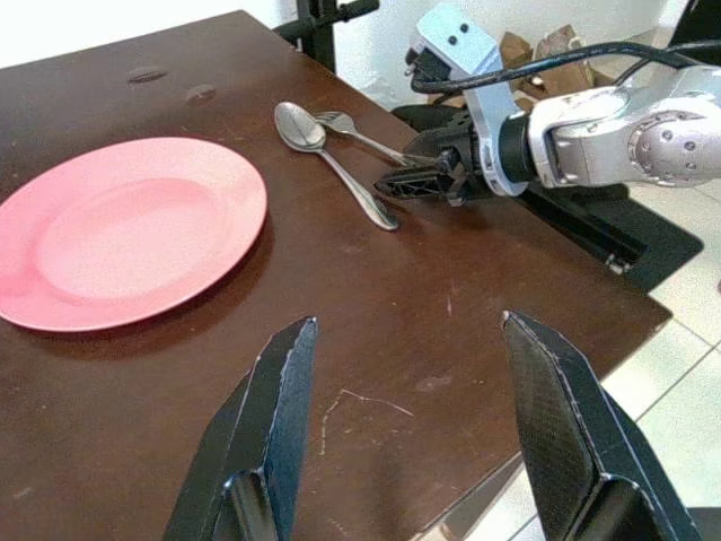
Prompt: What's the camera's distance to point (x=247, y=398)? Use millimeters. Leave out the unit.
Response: 78

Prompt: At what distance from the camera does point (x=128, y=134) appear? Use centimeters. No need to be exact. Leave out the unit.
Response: 45

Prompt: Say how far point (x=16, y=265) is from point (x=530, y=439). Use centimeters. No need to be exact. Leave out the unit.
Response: 36

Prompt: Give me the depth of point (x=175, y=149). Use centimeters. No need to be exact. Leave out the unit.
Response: 41

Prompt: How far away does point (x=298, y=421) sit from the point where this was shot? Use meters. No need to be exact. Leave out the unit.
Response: 0.09

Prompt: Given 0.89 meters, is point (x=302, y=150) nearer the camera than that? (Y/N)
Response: Y

